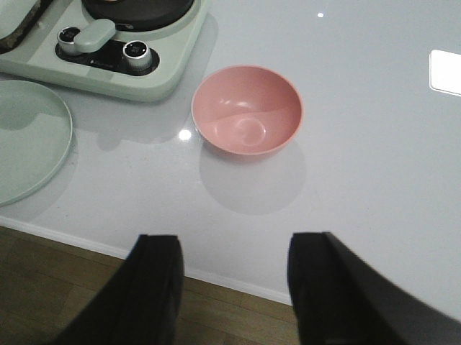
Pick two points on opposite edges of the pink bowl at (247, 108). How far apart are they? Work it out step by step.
True size ≈ 13.2 cm
Edge pixels: (191, 109), (302, 109)
Size in the image = 302 − 191 = 111 px
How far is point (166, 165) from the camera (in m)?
0.45
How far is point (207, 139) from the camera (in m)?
0.40
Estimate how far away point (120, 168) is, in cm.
44.3
